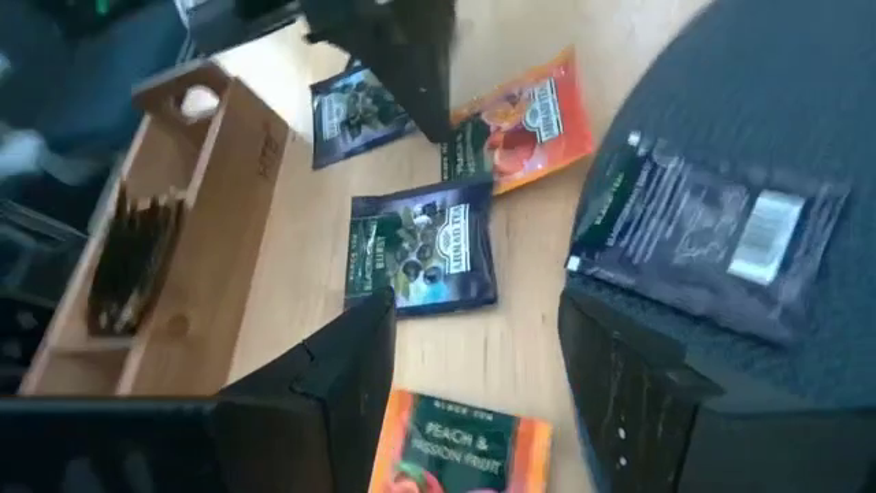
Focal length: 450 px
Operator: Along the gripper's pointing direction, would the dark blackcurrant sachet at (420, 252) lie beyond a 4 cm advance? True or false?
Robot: True
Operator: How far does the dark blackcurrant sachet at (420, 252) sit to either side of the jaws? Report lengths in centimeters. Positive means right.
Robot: -1.8
